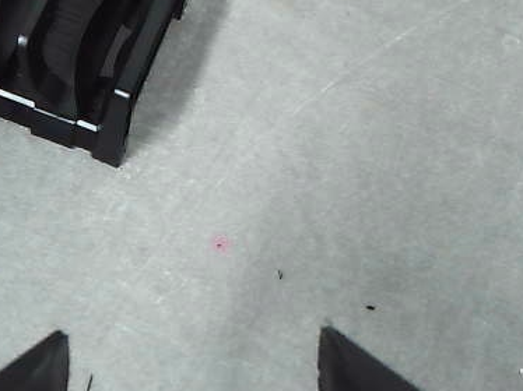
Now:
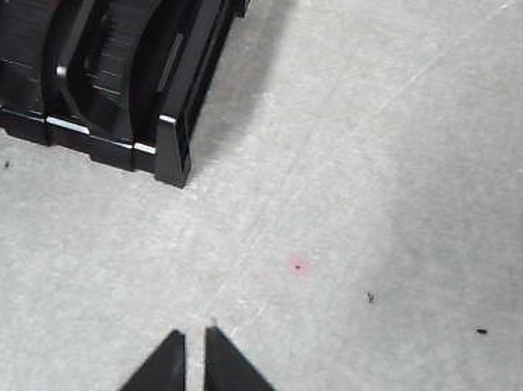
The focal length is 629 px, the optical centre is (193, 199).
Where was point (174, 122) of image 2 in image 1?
[128, 98]
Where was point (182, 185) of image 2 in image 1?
[117, 164]
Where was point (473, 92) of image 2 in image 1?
[371, 107]
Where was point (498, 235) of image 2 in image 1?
[387, 227]
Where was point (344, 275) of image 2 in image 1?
[259, 254]
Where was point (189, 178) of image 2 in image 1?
[124, 158]
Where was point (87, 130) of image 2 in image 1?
[32, 103]
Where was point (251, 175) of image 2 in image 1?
[180, 160]
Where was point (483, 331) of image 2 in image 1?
[371, 308]
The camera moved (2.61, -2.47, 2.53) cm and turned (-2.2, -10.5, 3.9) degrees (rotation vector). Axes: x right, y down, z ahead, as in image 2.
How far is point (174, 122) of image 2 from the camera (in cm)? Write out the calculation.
In image 1: (128, 98)
Lens distortion: small
Without the rotation = (128, 98) rotated by (2.2, 10.5, -3.9) degrees = (236, 74)
Shift in x = 236 − 174 = 62 px
Pixels from centre = 236 − 193 = 43 px
Depth = (focal length × move right − pixels from centre × move ahead) / shift = (629 × 2.61 − 43 × 2.53) / 62 = (1641.69 − 108.79) / 62 = 1532.9 / 62 = 24.7 cm
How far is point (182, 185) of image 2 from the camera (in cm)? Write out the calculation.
In image 1: (117, 164)
Lens distortion: small
Without the rotation = (117, 164) rotated by (2.2, 10.5, -3.9) degrees = (230, 141)
Shift in x = 230 − 182 = 48 px
Pixels from centre = 230 − 193 = 37 px
Depth = (focal length × move right − pixels from centre × move ahead) / shift = (629 × 2.61 − 37 × 2.53) / 48 = (1641.69 − 93.61) / 48 = 1548.08 / 48 = 32.3 cm
